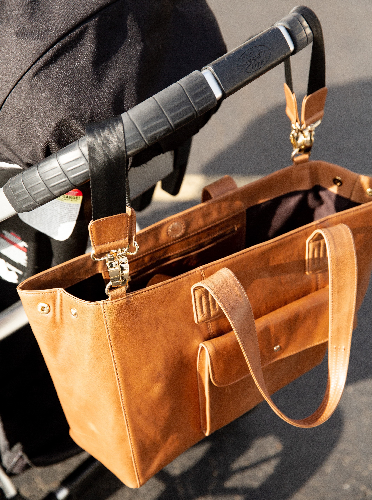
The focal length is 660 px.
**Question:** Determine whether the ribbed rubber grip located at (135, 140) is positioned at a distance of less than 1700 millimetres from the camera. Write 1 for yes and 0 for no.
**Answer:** 1

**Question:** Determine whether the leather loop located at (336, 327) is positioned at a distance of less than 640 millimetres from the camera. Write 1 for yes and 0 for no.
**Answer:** 0

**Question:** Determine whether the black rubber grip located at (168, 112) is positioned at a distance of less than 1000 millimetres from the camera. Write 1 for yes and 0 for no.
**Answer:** 1

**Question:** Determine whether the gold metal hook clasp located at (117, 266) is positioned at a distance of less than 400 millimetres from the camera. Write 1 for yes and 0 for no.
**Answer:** 0

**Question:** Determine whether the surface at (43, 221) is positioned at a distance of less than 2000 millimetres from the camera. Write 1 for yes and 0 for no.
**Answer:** 1

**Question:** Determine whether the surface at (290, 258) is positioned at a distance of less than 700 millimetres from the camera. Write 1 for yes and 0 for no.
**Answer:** 0

